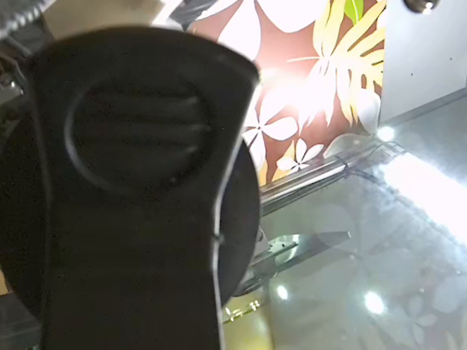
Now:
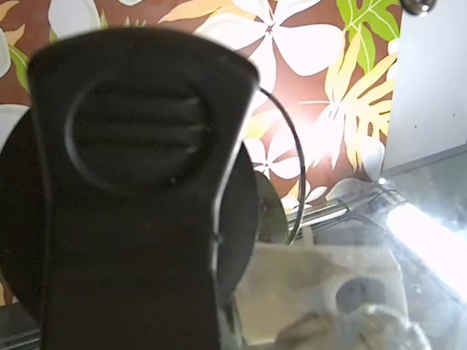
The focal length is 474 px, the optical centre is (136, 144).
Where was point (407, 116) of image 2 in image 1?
[401, 64]
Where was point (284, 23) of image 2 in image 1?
out of view
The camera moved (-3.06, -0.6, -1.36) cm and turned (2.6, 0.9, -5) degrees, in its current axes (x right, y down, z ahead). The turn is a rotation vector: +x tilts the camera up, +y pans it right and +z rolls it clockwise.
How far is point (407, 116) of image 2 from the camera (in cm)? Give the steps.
Match in image 1: (401, 64)
Lens distortion: small, but non-square pixels can throw off triangulation
Depth ~ 90.3 cm
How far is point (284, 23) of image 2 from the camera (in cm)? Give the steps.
Match in image 1: out of view, so can't triangulate
Depth ~ 74.6 cm
